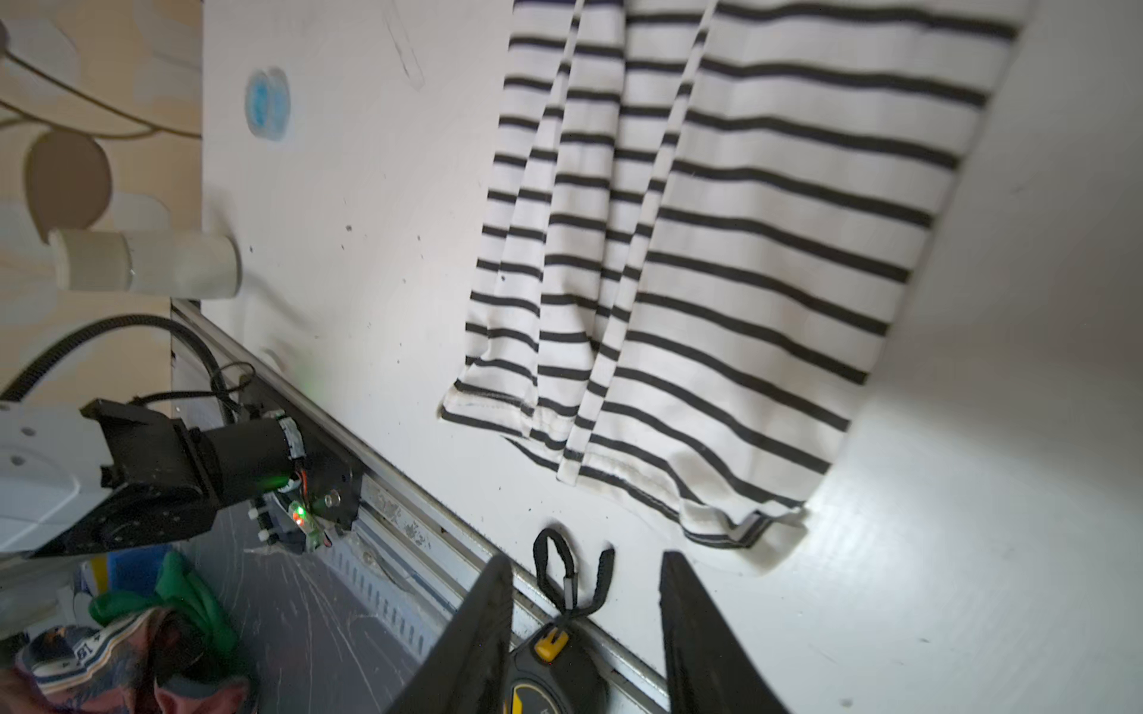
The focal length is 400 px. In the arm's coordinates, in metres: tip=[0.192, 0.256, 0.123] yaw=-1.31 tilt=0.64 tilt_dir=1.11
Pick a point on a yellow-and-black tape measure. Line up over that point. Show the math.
Yellow-and-black tape measure: pixel (551, 668)
Spot straight below the gripper: (579, 575)
Gap right in the picture ≈ 0.012 m, after correcting for the viewing angle (in raw pixels, the point is left of the landing spot)
Gap up in the picture ≈ 0.005 m, after correcting for the viewing angle (in raw pixels, the point is below the landing spot)
Picture right, in the arm's axes = (cos(yaw), sin(yaw)) = (cos(-1.31), sin(-1.31)) = (0.258, -0.966)
Picture up, in the arm's axes = (-sin(yaw), cos(yaw)) = (0.966, 0.258)
Move = gap right × picture right + gap up × picture up = 0.012 × (0.258, -0.966) + 0.005 × (0.966, 0.258) = (0.008, -0.010) m
New position = tip + move = (0.192, 0.256) + (0.008, -0.010) = (0.200, 0.246) m
Distance to move = √(0.008² + (-0.010)²) = 0.013 m
Lined up already (within 0.02 m)? 0.013 < 0.02, so yes
